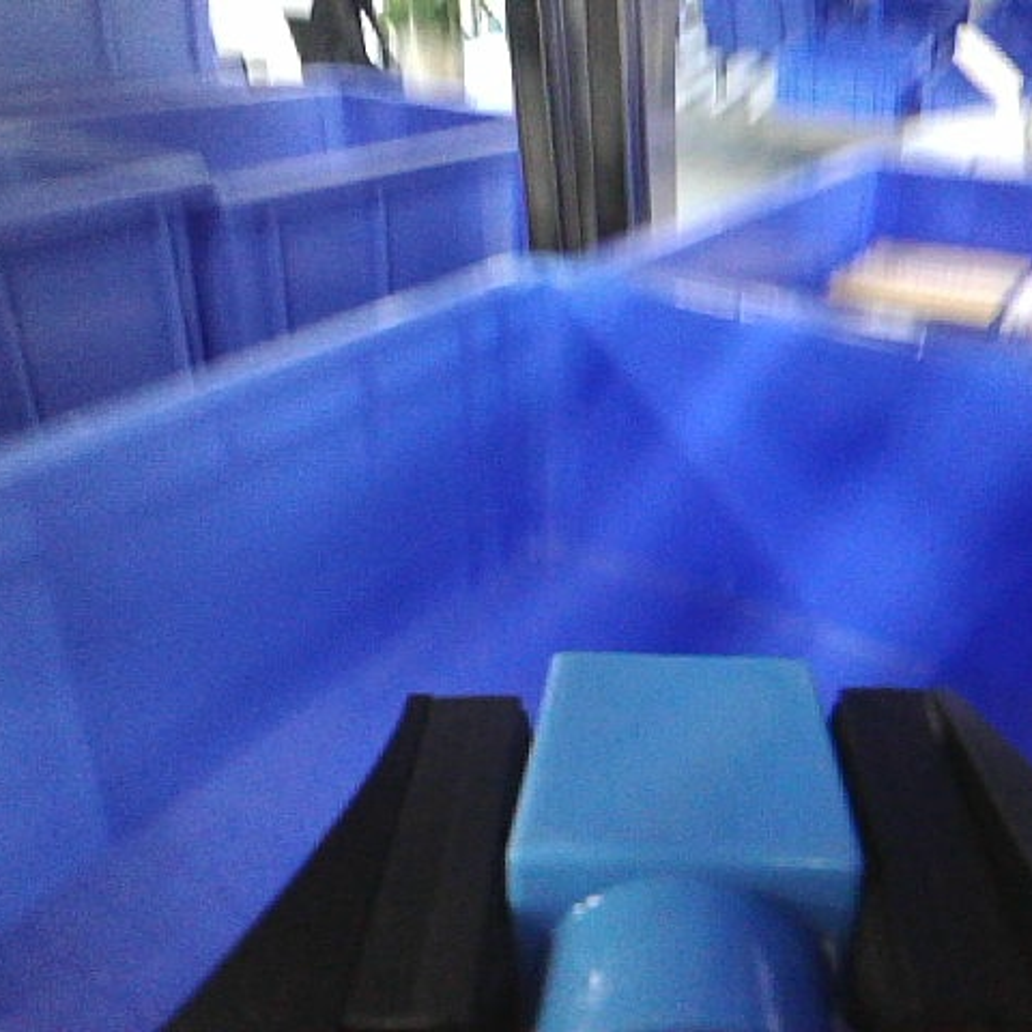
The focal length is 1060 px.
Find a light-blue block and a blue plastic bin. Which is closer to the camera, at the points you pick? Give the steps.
Light-blue block: at (678, 764), depth: about 9.7 cm
Blue plastic bin: at (433, 493), depth: about 51.1 cm
Depths: 9.7 < 51.1
Closer to the camera: light-blue block
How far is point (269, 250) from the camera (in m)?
0.673
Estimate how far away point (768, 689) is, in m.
0.110
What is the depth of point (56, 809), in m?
0.368
